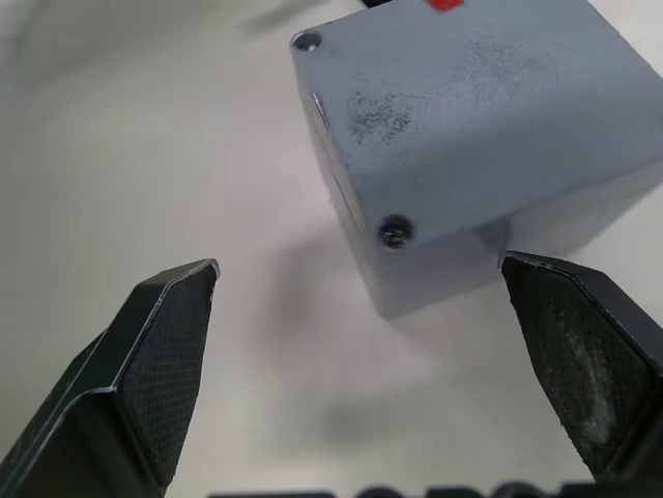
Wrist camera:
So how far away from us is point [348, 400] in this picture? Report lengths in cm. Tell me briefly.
That's 13.0 cm.
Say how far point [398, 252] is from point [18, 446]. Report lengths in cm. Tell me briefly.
About 6.7 cm apart.
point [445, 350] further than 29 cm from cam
Nope.
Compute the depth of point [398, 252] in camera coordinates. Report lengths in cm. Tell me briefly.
Depth: 8.5 cm.
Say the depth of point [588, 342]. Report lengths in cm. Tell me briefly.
I'd estimate 6.9 cm.
